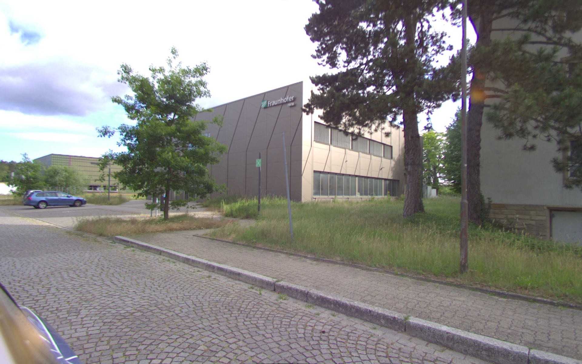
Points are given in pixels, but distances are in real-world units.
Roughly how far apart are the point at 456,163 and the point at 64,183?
7741 cm

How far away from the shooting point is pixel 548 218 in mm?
13981

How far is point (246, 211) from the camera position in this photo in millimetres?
16703

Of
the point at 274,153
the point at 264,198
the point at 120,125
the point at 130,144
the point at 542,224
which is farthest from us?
the point at 274,153

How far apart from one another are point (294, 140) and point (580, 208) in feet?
56.0

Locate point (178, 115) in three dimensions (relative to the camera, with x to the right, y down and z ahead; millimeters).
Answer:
(-4679, -2779, 13130)

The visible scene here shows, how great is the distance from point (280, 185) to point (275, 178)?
867 millimetres

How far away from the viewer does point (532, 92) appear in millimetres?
7137

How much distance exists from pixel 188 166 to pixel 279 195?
13.9m

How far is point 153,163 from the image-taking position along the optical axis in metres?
11.5

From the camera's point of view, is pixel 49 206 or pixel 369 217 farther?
pixel 49 206

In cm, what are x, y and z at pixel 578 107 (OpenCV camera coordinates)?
(599, -147, 621)

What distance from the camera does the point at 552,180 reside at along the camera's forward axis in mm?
13970

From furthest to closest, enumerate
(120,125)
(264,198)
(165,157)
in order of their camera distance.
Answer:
(264,198), (120,125), (165,157)

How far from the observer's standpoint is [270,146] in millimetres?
26109

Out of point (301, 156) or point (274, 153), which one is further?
point (274, 153)

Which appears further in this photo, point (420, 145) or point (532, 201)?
point (532, 201)

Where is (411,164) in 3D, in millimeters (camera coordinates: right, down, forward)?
(5451, -708, 13194)

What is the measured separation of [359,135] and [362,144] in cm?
2180

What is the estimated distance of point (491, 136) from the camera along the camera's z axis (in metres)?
15.6

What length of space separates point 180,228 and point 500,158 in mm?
15543

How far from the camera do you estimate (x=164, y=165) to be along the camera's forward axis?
1120 cm

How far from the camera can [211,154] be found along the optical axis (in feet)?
41.4
